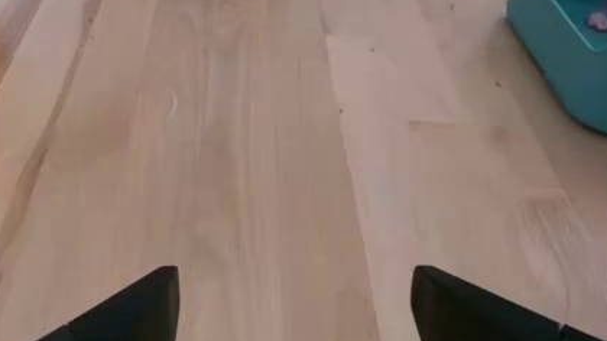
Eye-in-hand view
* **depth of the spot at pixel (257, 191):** 27.6 centimeters.
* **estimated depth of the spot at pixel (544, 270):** 27.3 centimeters.
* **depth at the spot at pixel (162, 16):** 38.4 centimeters.
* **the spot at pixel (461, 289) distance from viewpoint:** 9.2 centimeters.
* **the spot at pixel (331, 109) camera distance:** 33.8 centimeters.
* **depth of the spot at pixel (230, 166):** 28.6 centimeters.
